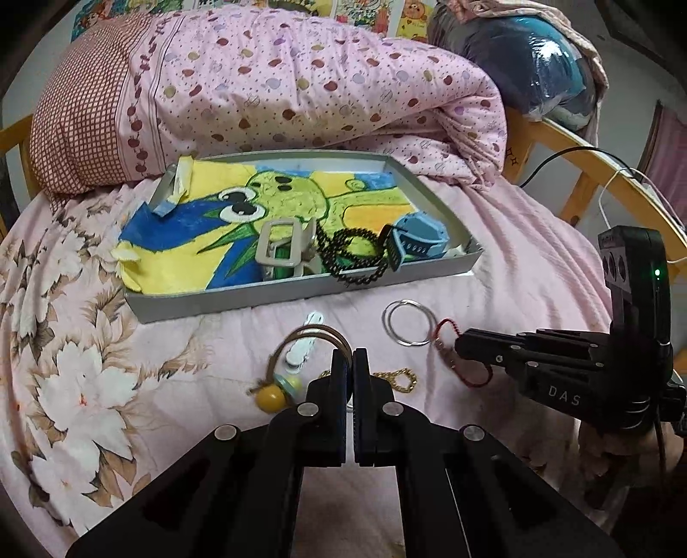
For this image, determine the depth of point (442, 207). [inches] 12.6 in
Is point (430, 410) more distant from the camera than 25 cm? no
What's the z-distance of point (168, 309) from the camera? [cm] 16.6 cm
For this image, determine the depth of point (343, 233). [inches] 10.8 in
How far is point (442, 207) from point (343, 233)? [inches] 5.7 in
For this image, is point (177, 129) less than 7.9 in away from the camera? no
